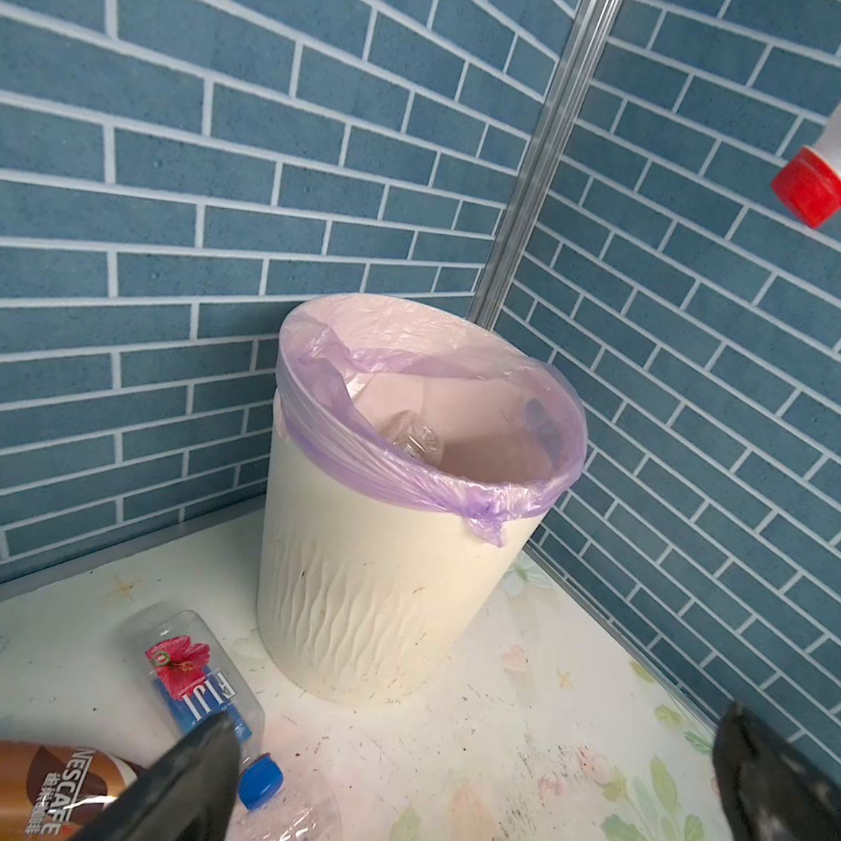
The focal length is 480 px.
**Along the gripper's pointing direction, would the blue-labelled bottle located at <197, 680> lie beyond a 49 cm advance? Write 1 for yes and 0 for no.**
0

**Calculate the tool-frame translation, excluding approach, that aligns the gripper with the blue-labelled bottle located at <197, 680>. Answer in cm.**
It's 22.3 cm to the left and 24.9 cm down.

